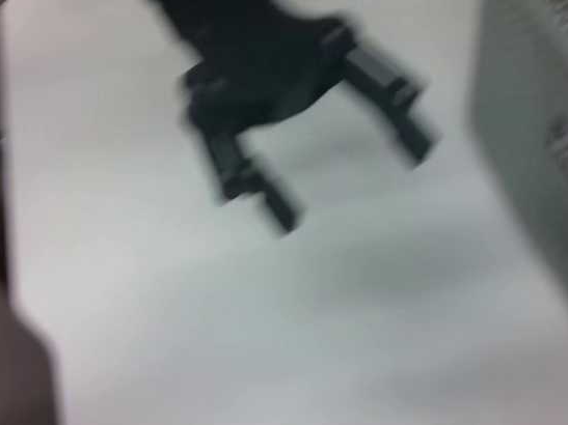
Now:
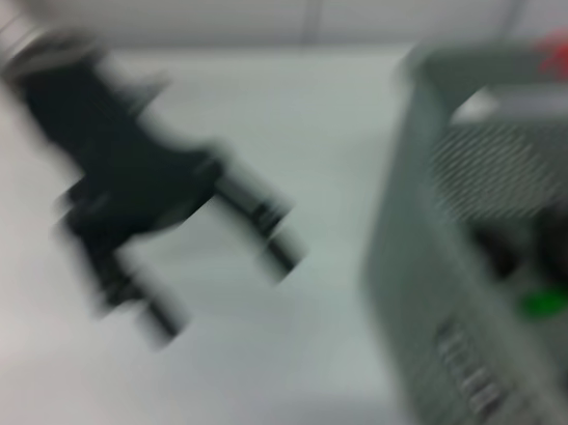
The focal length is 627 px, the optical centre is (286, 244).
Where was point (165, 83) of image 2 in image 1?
out of view
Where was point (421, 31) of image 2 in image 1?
out of view
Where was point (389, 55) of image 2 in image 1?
out of view
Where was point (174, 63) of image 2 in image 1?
out of view
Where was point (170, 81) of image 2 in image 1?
out of view
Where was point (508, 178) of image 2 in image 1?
out of view
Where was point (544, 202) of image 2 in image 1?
out of view
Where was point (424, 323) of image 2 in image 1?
[534, 130]
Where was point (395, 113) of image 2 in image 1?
out of view
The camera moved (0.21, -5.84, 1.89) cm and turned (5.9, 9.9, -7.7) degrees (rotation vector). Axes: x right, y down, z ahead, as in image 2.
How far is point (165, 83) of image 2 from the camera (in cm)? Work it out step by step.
In image 1: out of view, so can't triangulate
Depth by eye ~ 61.2 cm
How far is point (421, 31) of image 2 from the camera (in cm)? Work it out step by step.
In image 1: out of view, so can't triangulate
Depth by eye ~ 74.2 cm
